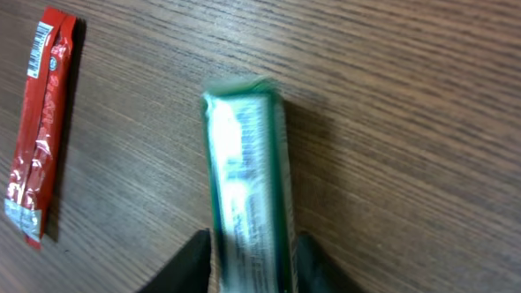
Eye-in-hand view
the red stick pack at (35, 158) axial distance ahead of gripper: 3.3 inches
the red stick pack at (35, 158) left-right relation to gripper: left
